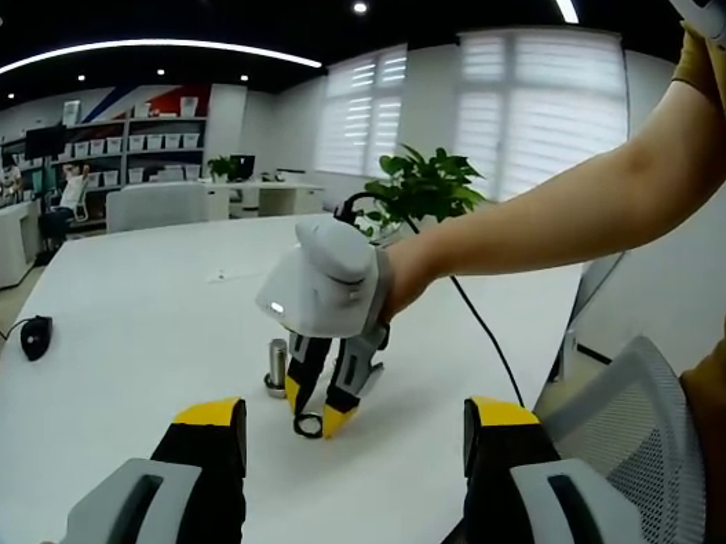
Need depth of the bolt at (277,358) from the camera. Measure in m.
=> 0.280 m
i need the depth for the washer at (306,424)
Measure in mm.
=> 265 mm
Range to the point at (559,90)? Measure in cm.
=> 161.3 cm
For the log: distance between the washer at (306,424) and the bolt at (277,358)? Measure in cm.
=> 7.5 cm
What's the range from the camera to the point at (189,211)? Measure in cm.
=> 102.2 cm
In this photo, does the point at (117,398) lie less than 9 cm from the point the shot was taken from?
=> no
